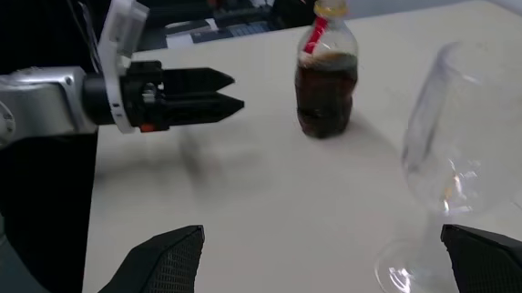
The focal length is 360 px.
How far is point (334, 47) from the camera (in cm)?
37.3
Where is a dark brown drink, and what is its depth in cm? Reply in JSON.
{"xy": [326, 79], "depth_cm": 37.7}
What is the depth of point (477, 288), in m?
0.086
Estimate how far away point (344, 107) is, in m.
0.411
